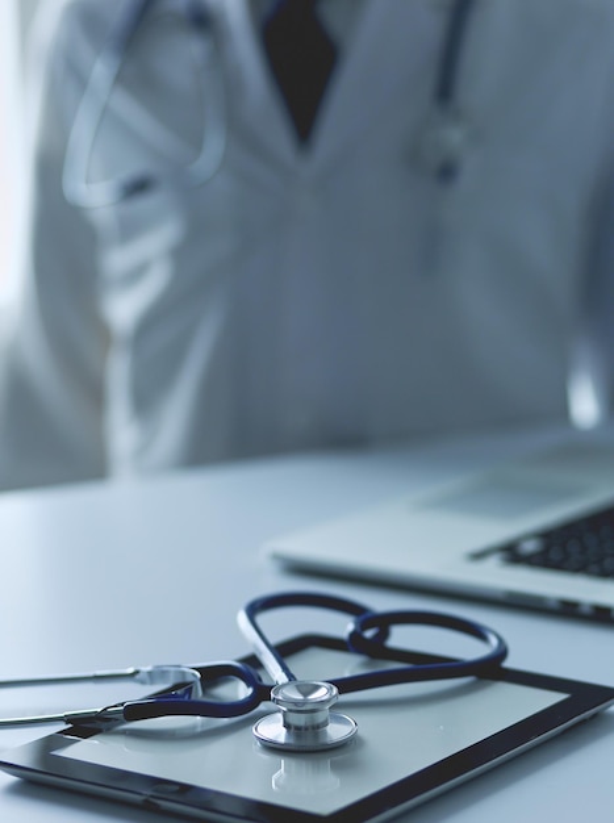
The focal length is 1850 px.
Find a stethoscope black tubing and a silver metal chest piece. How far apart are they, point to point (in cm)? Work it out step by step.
Stethoscope black tubing: at (358, 643), depth ~ 92.8 cm
Silver metal chest piece: at (304, 718), depth ~ 80.7 cm
Gap in the image plane ~ 3.2 cm
Depth gap = 92.8 - 80.7 = 12.1 cm
Total distance = sqrt(gap in the image plane**2 + depth gap**2) = sqrt(3.2**2 + 12.1**2) = 12.5 cm
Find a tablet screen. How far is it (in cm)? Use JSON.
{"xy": [334, 772], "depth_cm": 77.6}
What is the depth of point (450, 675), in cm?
87.5
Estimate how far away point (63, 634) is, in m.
1.042
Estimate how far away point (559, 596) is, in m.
1.041
